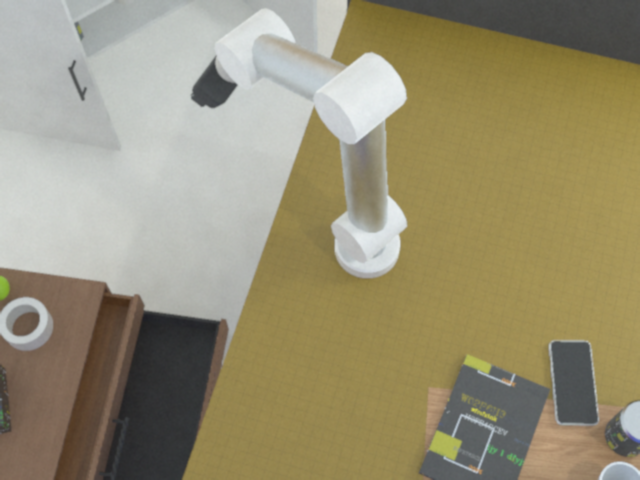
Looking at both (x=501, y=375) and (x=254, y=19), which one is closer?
(x=254, y=19)

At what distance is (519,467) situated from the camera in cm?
164.9

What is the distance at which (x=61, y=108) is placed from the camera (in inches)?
106.64

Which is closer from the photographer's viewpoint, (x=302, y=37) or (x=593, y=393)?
(x=593, y=393)

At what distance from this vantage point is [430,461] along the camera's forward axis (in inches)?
65.14

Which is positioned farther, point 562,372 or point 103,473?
point 103,473

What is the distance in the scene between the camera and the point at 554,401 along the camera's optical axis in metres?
1.70

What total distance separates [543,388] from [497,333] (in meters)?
0.13

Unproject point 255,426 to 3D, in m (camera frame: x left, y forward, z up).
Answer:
(0.114, 1.695, -0.329)

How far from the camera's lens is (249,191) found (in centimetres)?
281.1

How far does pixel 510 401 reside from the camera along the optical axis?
1698 mm

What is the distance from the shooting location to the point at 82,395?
2189 millimetres

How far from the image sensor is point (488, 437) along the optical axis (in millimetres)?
1671

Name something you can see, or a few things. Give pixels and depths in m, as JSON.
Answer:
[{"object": "book", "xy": [485, 425], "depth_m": 1.680}]

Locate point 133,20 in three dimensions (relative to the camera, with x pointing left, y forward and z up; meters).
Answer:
(0.592, 3.051, 0.697)

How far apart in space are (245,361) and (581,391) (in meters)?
0.60

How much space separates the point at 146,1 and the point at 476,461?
6.592ft

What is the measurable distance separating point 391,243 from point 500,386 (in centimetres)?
32.9
